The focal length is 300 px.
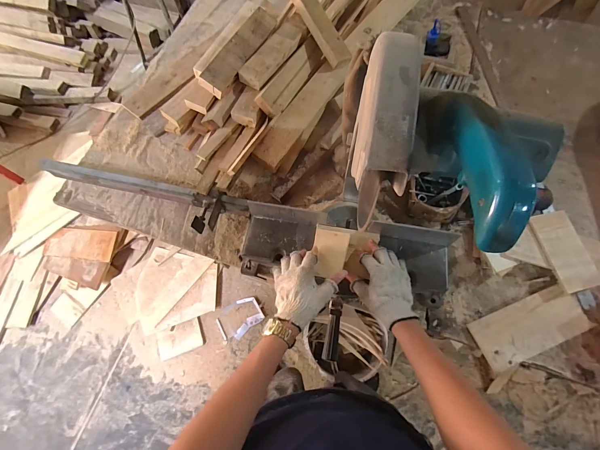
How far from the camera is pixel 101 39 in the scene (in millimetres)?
1722

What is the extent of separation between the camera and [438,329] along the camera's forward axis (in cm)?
63.5

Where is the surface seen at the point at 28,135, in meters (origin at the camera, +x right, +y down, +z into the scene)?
(-1.433, -0.472, 1.568)

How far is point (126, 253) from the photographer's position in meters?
1.40

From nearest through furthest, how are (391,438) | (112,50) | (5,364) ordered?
(391,438) → (5,364) → (112,50)

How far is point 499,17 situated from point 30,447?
7.597 ft

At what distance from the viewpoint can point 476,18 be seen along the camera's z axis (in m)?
0.95

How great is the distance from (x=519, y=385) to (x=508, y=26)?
1303mm

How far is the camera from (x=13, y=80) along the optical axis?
1.51m

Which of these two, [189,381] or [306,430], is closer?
[306,430]

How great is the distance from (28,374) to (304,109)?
5.231 feet

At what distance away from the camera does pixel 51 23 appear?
1544mm

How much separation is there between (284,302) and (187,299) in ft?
3.12

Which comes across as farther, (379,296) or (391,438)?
(379,296)

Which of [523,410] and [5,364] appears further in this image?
[5,364]

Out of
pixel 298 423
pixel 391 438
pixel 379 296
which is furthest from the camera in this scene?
pixel 379 296

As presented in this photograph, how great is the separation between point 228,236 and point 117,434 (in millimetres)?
1085

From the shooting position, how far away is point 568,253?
0.64 metres

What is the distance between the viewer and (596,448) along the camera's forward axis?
1.07 metres

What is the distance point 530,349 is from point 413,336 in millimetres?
312

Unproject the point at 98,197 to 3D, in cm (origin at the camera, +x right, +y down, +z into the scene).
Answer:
(-51.4, -7.1, 76.0)

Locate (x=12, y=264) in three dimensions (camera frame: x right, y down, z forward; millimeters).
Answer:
(-1346, 183, 1394)

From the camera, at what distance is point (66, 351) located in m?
1.30
